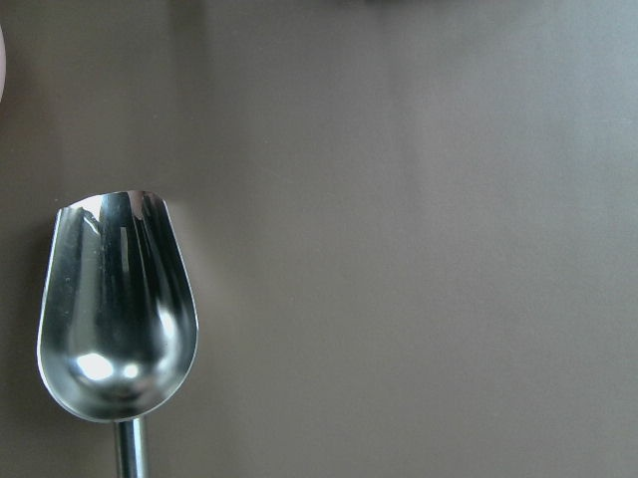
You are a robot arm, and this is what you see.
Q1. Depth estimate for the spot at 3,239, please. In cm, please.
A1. approx. 31.9 cm

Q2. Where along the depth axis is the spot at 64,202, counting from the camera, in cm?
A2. approx. 32.3 cm

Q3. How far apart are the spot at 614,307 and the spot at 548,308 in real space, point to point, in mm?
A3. approx. 53 mm

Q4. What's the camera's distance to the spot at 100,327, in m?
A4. approx. 0.299 m

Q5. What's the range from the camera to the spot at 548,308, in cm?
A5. approx. 34.8 cm

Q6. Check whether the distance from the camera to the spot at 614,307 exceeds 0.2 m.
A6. yes

